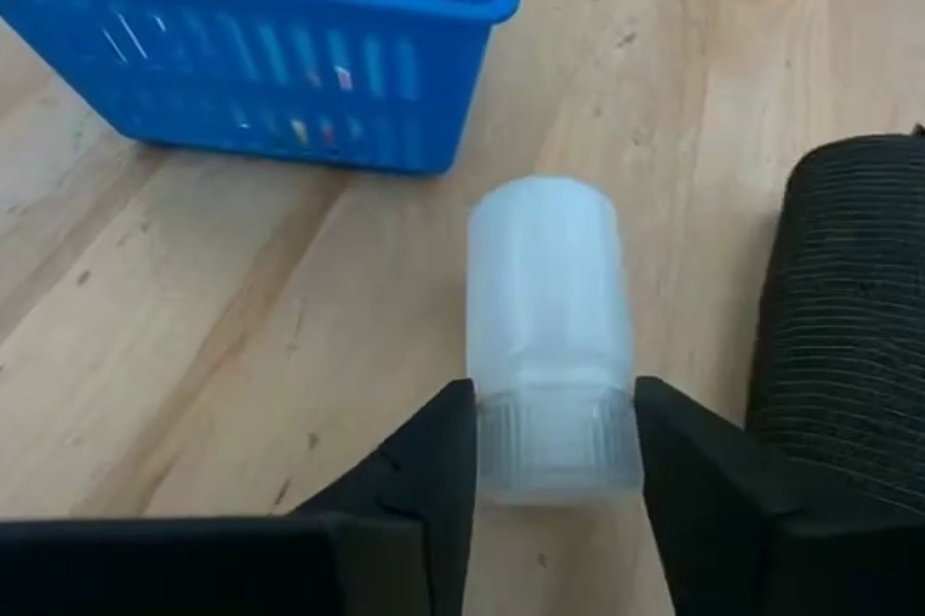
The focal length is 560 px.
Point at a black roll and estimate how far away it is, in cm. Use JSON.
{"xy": [880, 380], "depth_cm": 10.4}
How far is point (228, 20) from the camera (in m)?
0.11
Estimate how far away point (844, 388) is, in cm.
10.4
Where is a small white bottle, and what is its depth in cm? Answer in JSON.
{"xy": [558, 458], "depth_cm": 9.5}
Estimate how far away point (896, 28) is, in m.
0.23
